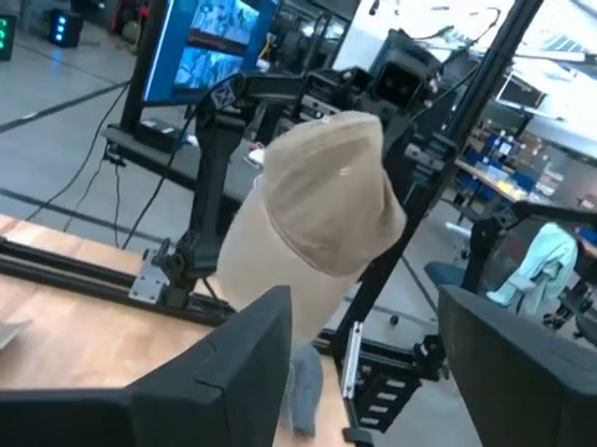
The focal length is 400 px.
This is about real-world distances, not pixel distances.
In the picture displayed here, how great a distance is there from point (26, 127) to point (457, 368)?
416.1 cm

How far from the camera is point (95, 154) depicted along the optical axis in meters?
3.516

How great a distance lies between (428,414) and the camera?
2266 mm

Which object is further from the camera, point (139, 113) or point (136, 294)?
point (139, 113)

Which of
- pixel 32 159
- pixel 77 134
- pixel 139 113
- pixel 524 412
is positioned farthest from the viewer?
pixel 77 134

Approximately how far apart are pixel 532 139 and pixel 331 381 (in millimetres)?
5539

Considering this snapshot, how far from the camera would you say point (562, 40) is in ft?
13.995

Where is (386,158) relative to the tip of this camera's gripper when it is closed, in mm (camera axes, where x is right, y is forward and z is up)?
(77, 316, 90)

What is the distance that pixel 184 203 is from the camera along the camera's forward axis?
3.335 m

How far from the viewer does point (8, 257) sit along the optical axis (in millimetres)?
759

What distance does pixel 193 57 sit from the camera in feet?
3.967

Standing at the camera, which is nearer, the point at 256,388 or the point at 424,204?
the point at 256,388

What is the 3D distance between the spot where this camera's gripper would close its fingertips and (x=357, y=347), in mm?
784

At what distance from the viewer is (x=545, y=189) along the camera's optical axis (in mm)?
4926

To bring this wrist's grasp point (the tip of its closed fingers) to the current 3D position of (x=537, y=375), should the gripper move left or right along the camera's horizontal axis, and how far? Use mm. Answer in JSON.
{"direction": "right", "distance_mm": 21}

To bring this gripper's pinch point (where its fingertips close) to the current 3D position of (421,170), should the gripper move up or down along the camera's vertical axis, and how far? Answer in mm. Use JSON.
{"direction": "up", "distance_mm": 81}

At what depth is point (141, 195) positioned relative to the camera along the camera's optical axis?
3.154m

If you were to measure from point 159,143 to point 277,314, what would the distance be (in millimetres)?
1194

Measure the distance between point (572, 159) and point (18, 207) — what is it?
577.5 cm

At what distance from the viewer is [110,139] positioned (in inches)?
46.58

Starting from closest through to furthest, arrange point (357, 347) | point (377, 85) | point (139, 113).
point (377, 85) → point (357, 347) → point (139, 113)

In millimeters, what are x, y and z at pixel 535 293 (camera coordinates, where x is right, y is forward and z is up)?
(1449, 2362, -430)

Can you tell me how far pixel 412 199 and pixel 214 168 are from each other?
1.198 ft

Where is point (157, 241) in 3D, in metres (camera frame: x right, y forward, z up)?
(-0.910, 2.671, -0.118)

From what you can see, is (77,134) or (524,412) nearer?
(524,412)

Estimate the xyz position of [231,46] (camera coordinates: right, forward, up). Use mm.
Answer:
(-226, 1402, 608)

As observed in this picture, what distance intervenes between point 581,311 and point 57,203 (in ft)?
13.082
